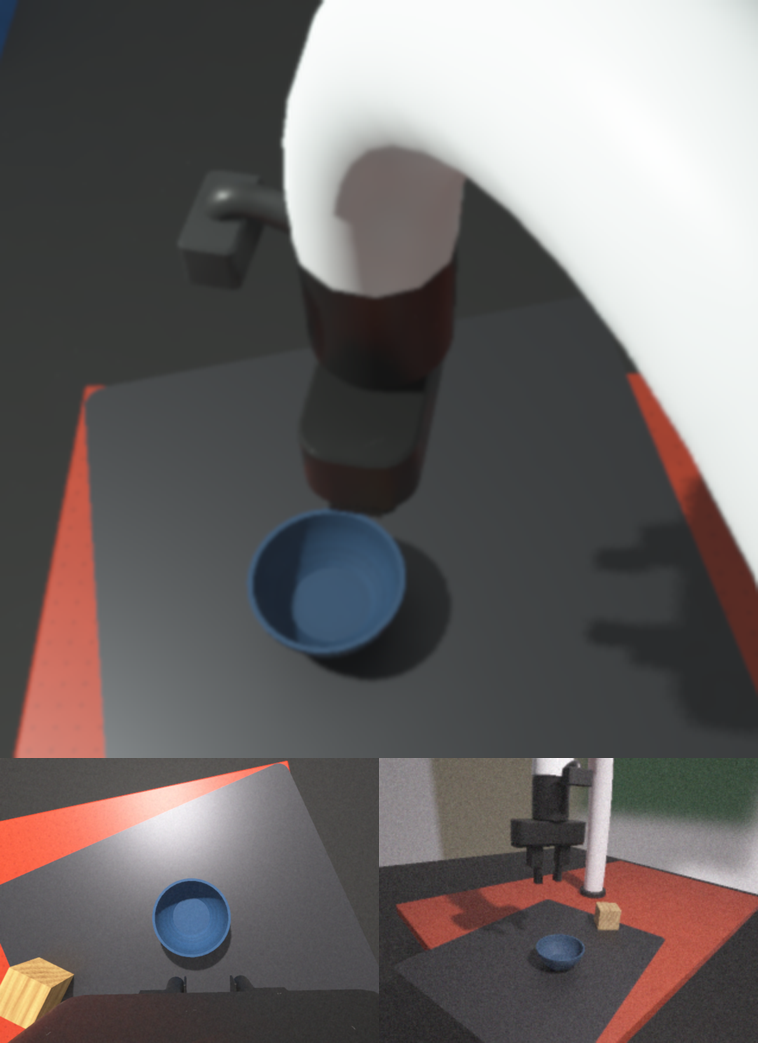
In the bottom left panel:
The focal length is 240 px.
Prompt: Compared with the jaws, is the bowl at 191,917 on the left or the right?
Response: left

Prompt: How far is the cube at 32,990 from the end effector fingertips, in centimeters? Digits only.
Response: 22.0

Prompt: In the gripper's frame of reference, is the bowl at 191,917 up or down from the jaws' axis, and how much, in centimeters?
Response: up: 3.8

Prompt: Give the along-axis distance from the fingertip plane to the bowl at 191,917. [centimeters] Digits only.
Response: 15.4

